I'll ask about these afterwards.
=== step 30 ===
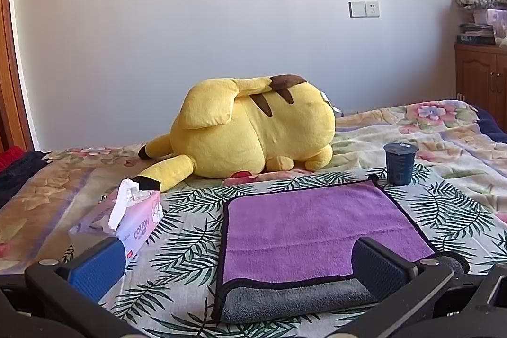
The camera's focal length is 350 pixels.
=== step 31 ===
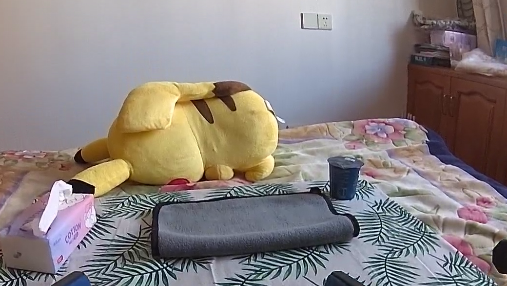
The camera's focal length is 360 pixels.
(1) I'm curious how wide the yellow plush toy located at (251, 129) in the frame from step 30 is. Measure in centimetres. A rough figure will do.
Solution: roughly 21 centimeters
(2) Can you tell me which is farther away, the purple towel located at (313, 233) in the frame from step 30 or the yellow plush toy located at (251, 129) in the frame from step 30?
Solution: the yellow plush toy
